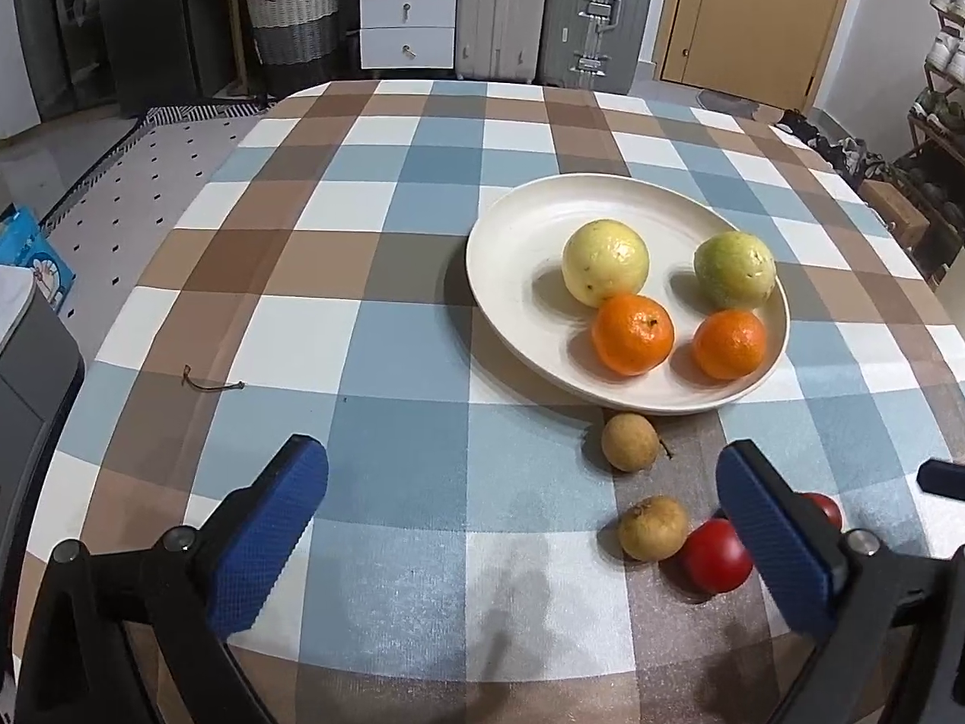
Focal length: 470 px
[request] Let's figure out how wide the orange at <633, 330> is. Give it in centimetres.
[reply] I'd say 4.0 centimetres.
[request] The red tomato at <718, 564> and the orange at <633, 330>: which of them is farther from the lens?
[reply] That's the orange.
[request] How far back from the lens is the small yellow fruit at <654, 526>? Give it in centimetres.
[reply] About 16.1 centimetres.
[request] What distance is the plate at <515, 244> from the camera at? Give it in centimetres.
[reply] Around 29.7 centimetres.
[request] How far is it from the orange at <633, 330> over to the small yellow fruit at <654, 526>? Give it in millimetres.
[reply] About 93 millimetres, straight-line.
